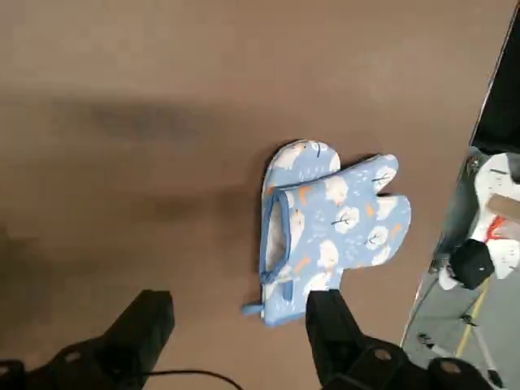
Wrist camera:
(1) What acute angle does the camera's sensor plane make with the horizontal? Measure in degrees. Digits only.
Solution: 31
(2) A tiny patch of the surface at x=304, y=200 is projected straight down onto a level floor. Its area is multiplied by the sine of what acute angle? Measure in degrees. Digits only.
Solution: 67
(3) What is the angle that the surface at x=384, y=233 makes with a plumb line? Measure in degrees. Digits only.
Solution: 86
